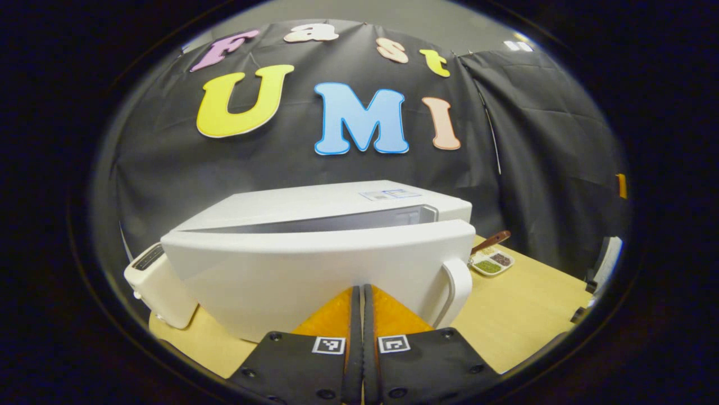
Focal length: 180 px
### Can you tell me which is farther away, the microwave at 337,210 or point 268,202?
point 268,202

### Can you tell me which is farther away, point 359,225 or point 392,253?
point 359,225

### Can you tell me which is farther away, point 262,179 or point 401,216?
point 262,179

